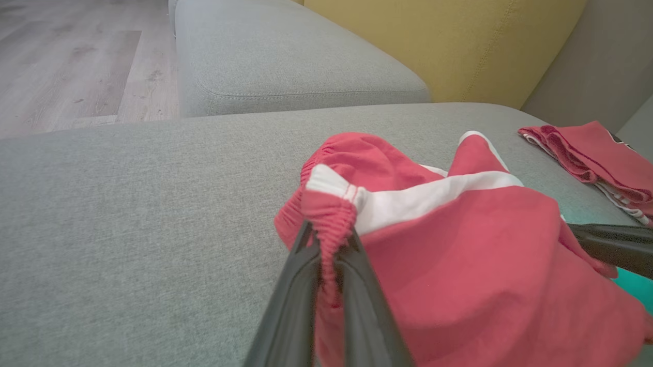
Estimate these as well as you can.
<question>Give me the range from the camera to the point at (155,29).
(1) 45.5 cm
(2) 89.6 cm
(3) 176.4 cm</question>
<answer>(3) 176.4 cm</answer>
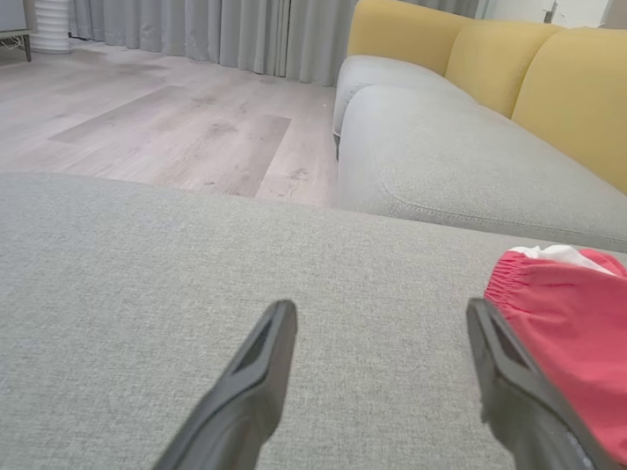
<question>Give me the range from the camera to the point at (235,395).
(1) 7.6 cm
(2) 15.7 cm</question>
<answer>(1) 7.6 cm</answer>
